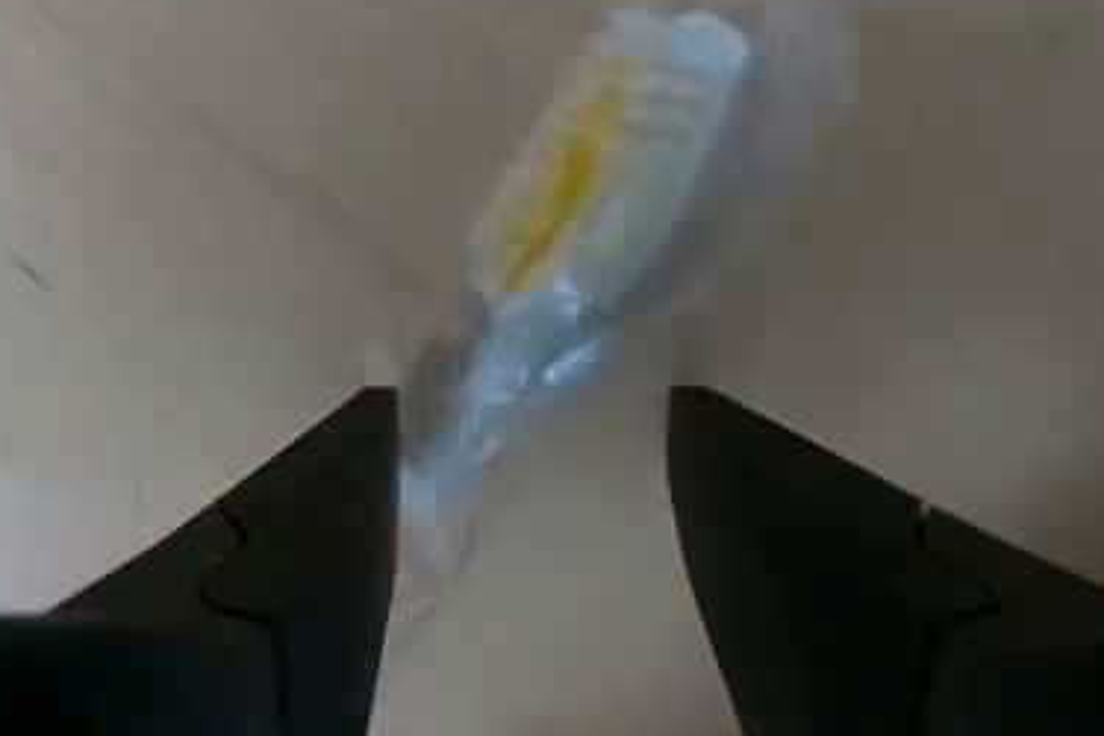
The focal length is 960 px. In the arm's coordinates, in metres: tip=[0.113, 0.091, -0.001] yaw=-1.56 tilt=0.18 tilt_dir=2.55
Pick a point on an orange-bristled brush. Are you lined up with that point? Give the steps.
Orange-bristled brush: pixel (581, 231)
Where the gripper would land: (530, 389)
Error right in the image: about 0.004 m
Error up in the image: about 0.021 m
Image right, in the arm's axes = (cos(yaw), sin(yaw)) = (cos(-1.56), sin(-1.56)) = (0.011, -1.000)
Image up, in the arm's axes = (-sin(yaw), cos(yaw)) = (1.000, 0.011)
Move = error right * image right + error up * image up = 0.004 * (0.011, -1.000) + 0.021 * (1.000, 0.011) = (0.021, -0.004) m
New position = tip + move = (0.113, 0.091) + (0.021, -0.004) = (0.134, 0.087) m
Length of the move = sqrt(0.021^2 + (-0.004)^2) = 0.021 m
Lined up (within 0.02 m)? 0.021 >= 0.02, so no
